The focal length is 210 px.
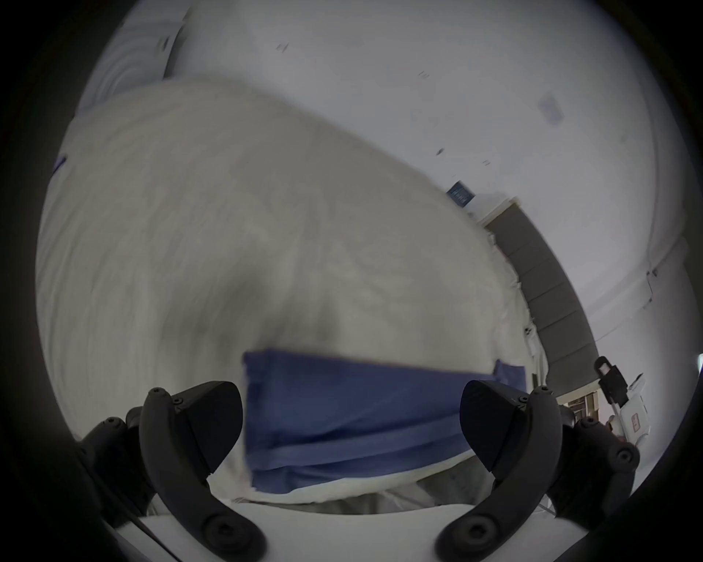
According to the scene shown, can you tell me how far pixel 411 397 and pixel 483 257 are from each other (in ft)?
2.42

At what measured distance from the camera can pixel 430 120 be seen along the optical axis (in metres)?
0.79

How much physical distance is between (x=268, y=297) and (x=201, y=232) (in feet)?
0.39

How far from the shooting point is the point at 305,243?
28.4 cm

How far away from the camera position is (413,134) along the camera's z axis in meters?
0.86

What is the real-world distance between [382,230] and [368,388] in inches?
11.89

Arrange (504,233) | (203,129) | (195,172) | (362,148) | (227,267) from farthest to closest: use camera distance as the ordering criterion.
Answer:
(504,233), (362,148), (203,129), (195,172), (227,267)

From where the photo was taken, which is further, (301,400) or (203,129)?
(203,129)

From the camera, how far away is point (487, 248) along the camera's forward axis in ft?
2.89

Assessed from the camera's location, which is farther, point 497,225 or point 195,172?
point 497,225

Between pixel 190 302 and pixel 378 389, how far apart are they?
0.762ft

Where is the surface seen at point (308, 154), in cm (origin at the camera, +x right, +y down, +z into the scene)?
(-10.5, -30.1, 42.6)

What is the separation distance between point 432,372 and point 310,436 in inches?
8.37

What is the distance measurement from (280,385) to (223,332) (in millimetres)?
75

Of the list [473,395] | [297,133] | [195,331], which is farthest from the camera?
[297,133]

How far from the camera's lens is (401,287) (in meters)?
0.36

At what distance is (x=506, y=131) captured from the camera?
0.73 m

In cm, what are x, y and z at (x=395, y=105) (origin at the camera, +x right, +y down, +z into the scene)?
(20.7, -84.5, 74.5)

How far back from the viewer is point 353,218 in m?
0.38

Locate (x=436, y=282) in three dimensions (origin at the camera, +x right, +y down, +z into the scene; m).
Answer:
(0.187, 0.002, 0.436)

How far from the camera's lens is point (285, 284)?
23.5 centimetres

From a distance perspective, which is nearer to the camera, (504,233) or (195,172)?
(195,172)

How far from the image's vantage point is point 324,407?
0.19m
